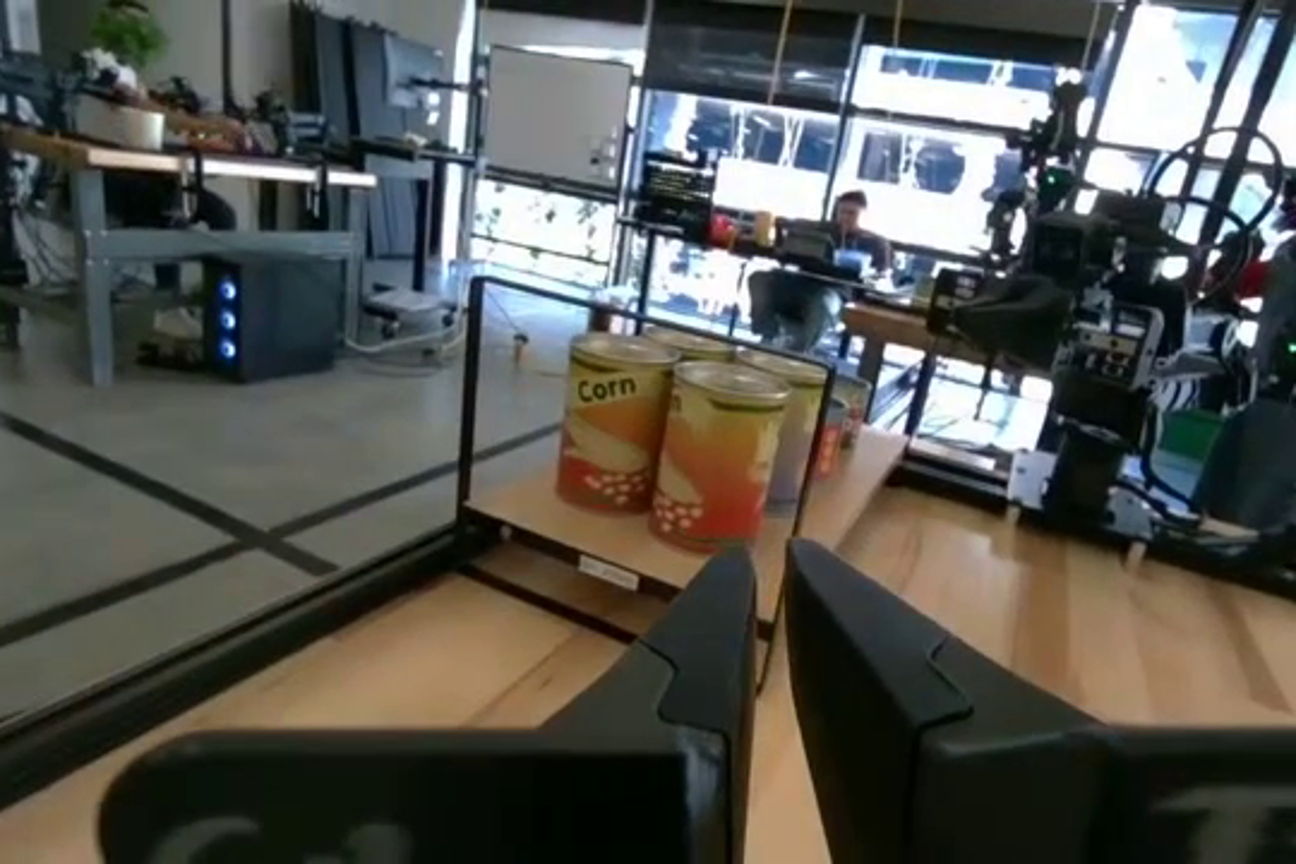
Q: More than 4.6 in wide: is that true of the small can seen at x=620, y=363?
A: no
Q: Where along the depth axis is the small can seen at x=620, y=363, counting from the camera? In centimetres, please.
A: about 44.8 cm
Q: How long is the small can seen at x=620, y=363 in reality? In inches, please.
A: about 4.2 in
